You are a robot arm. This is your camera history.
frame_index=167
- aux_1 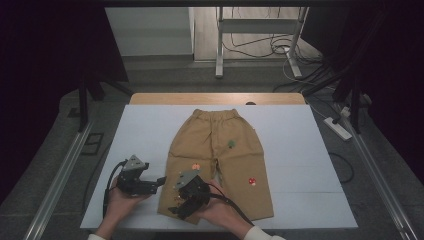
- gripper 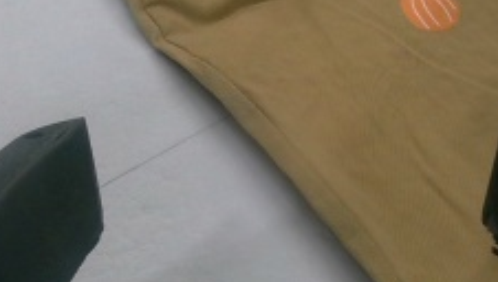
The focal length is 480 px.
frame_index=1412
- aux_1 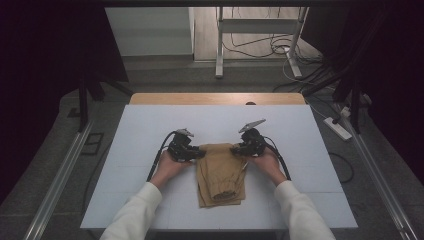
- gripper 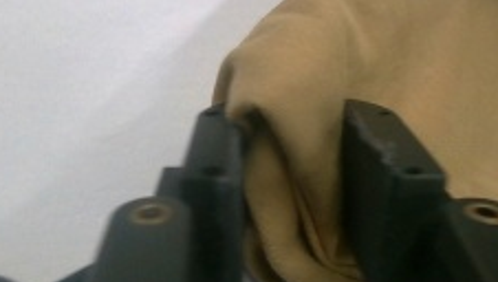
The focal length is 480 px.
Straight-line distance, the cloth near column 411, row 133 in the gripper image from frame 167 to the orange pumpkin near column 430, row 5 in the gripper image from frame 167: 2.6 in.
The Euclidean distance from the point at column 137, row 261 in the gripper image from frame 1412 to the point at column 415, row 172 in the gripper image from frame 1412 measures 1.7 in.
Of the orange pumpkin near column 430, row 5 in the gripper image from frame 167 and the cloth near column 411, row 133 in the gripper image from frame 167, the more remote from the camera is the orange pumpkin.
